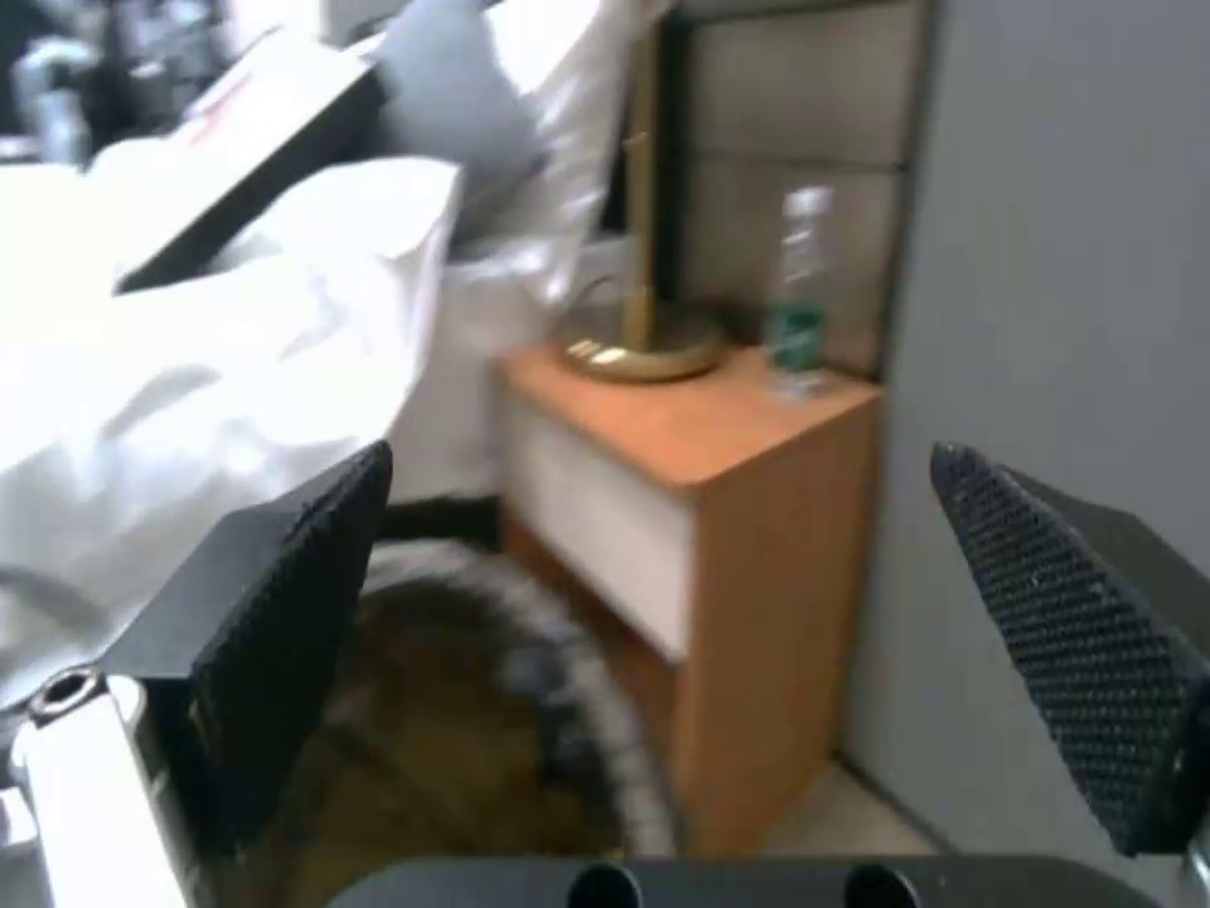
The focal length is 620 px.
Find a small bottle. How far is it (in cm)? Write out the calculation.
Position in the image: (800, 294)
Endpoints: (774, 289), (827, 293)
Apparent size = √((827 − 774)² + (293 − 289)²) = 53 px
Actual size ≈ 5.5 cm
Distance = focal length × actual size / apparent size = 620 × 5.5 / 53 = 64.3 cm
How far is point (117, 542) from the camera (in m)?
0.522
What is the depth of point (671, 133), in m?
0.887
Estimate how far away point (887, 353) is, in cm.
69.1
